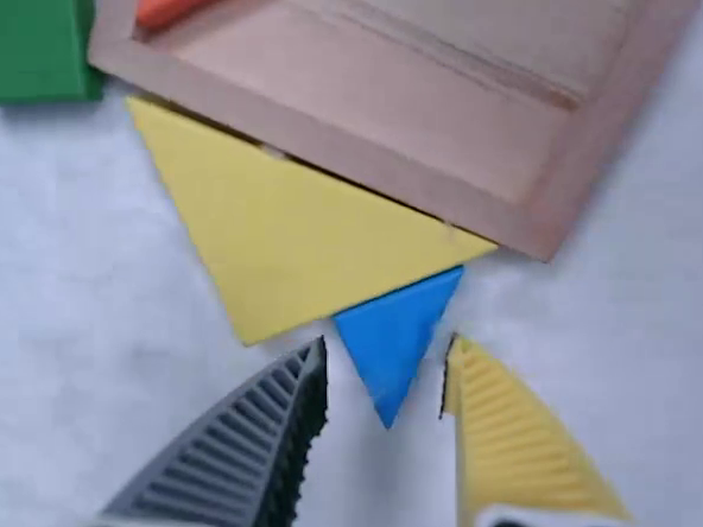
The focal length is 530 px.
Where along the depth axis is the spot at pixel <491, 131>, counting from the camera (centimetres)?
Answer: 12.4 cm.
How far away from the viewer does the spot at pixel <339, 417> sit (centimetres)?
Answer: 15.1 cm.
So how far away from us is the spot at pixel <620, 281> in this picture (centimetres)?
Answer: 12.7 cm.
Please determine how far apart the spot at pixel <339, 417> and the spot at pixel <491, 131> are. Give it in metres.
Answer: 0.086 m.
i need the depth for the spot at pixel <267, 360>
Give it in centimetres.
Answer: 15.1 cm.
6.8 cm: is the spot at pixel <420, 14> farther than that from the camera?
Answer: Yes.
